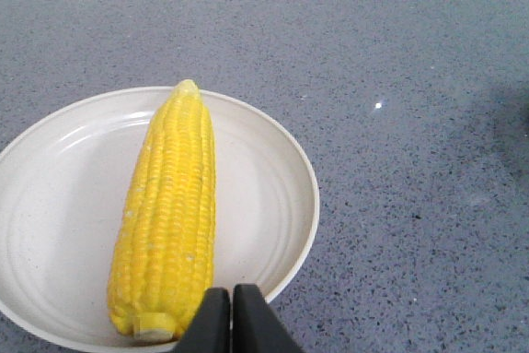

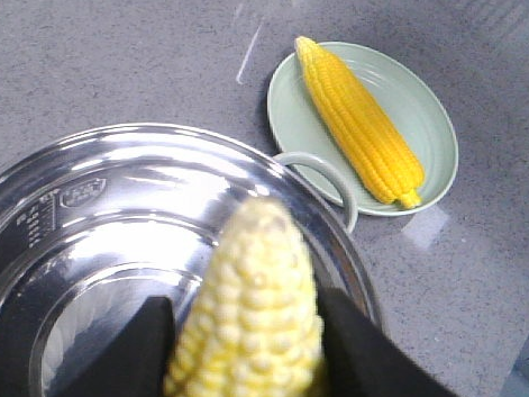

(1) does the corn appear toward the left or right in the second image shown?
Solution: right
